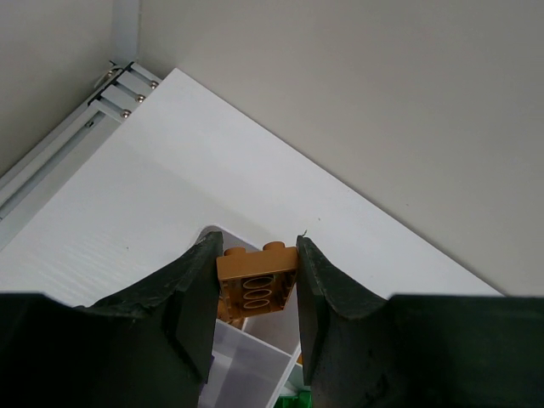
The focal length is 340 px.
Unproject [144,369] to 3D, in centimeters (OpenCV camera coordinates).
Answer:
(-2.4, 3.0, 6.2)

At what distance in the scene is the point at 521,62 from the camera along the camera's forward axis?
278 mm

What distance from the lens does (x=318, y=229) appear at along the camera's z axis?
1.371 feet

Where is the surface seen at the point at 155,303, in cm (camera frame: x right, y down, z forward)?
(-2.6, 2.1, 7.3)

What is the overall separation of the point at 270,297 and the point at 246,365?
0.144 metres

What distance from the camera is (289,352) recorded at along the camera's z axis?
22.5 centimetres

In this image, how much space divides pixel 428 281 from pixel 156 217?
0.377m

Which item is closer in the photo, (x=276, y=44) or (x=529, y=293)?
(x=276, y=44)

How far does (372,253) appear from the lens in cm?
44.3

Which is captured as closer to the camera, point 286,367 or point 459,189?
point 286,367

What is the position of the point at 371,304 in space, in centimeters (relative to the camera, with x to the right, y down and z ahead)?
(2.2, 2.2, 7.5)

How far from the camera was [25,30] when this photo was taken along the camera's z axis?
248mm

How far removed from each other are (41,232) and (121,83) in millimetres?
207

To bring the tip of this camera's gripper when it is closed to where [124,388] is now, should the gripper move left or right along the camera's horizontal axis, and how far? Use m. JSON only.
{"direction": "left", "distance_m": 0.020}

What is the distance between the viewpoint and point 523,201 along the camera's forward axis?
1.268ft

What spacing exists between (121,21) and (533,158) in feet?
1.514

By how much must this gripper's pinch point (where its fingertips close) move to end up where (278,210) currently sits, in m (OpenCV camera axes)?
(0.014, -0.013, 0.253)

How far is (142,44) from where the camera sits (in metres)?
0.413

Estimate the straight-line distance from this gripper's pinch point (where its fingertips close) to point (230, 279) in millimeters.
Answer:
28

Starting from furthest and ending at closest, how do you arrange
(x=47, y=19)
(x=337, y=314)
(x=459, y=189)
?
(x=459, y=189) → (x=47, y=19) → (x=337, y=314)

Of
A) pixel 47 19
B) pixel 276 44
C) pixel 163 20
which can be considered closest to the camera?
pixel 47 19

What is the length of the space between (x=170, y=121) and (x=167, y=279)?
1.070 feet

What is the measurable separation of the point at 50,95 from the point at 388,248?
434 millimetres

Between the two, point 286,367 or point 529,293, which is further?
point 529,293

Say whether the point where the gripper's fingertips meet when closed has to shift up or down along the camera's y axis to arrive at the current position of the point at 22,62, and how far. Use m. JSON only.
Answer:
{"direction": "up", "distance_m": 0.132}

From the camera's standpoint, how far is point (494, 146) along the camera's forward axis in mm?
347

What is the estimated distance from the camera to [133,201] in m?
0.329
